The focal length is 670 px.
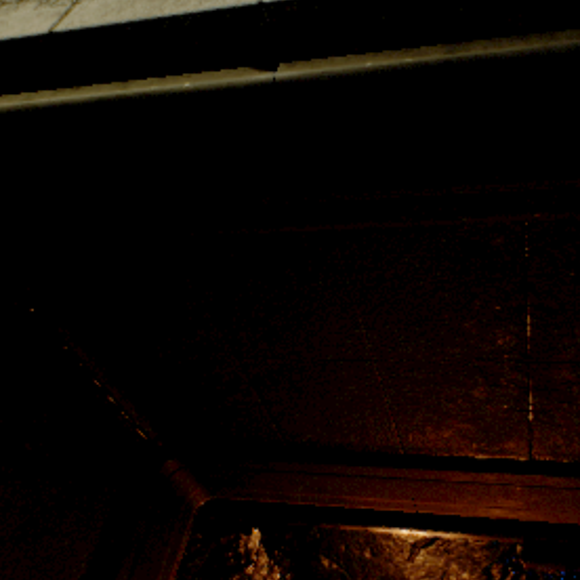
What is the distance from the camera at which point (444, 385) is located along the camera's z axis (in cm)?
190

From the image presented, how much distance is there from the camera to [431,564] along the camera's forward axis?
8811 mm

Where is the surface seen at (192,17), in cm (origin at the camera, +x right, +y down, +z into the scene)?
(-16, -47, 127)

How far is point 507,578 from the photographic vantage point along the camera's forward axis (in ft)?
27.9

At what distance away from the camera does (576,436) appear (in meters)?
1.93

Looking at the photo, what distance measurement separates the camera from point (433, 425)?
2073 millimetres

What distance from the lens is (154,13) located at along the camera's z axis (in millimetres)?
1307

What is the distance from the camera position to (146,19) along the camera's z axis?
4.27 feet

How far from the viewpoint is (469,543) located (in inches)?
329

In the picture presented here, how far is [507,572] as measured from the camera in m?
8.48

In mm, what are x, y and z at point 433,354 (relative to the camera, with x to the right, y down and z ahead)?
(407, 185, 1806)
